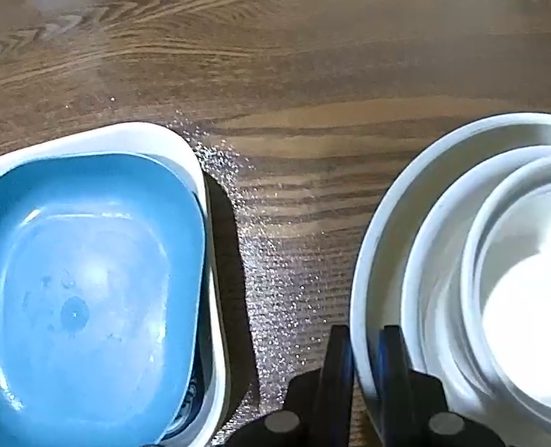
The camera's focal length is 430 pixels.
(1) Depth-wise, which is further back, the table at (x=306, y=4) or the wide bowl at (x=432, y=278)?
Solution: The table sits farther back.
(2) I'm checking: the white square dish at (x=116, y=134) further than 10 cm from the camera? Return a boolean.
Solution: true
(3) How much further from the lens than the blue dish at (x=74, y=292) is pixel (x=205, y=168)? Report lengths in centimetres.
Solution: I'd say 3.2 cm.
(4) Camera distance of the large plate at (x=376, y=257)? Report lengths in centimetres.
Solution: 12.0 cm or so.
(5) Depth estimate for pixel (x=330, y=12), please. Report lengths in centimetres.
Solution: The depth is 24.2 cm.
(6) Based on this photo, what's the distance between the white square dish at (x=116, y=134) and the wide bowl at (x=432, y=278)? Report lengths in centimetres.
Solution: Roughly 14.6 cm in a straight line.
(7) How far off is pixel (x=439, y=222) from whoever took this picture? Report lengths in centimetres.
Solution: Pixel (x=439, y=222) sits about 11.5 cm away.
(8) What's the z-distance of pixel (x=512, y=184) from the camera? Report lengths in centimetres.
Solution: The camera is 11.1 cm from pixel (x=512, y=184).
